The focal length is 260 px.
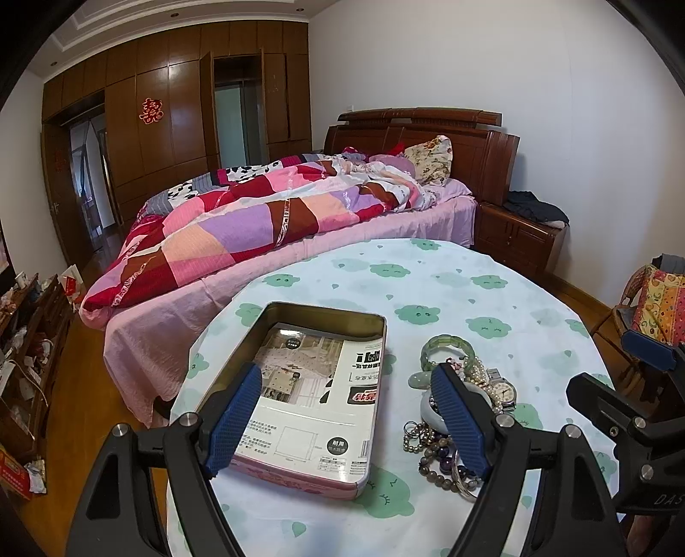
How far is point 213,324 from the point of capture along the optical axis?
351 millimetres

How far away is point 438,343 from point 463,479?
0.172 meters

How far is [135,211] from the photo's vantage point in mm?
2238

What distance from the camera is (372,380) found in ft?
0.904

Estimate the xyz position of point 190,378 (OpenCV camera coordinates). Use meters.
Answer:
(-0.189, 0.102, 0.270)

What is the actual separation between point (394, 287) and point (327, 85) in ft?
10.866

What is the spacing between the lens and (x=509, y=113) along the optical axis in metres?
1.191

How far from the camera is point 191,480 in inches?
1.77

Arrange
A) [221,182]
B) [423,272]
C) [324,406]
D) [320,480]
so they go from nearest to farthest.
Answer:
[320,480], [324,406], [423,272], [221,182]

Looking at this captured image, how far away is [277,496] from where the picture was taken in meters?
0.168

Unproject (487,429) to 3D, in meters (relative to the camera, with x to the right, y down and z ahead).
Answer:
(0.045, 0.042, 0.067)

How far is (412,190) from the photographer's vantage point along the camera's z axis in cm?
122.5

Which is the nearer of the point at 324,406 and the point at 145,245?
the point at 324,406

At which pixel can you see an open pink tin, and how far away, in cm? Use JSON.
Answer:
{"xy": [308, 398], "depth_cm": 25.9}

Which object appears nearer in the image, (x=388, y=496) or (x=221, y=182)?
(x=388, y=496)

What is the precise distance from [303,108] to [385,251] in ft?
11.245

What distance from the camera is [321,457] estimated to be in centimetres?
20.2

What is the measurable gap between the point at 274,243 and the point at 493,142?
1459 mm
